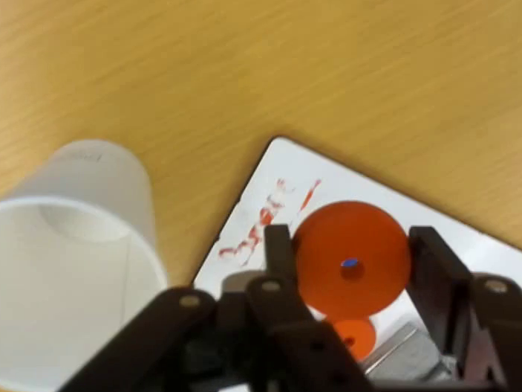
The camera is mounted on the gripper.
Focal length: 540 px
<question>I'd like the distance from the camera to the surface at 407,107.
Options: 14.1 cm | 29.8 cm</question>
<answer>29.8 cm</answer>
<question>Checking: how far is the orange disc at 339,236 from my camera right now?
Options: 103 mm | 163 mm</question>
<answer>163 mm</answer>
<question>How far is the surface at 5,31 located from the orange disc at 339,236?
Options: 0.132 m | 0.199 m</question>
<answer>0.199 m</answer>
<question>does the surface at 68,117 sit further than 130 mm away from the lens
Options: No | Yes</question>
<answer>Yes</answer>
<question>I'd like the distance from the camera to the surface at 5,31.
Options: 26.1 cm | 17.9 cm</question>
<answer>26.1 cm</answer>
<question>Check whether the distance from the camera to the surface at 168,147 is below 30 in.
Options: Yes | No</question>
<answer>Yes</answer>
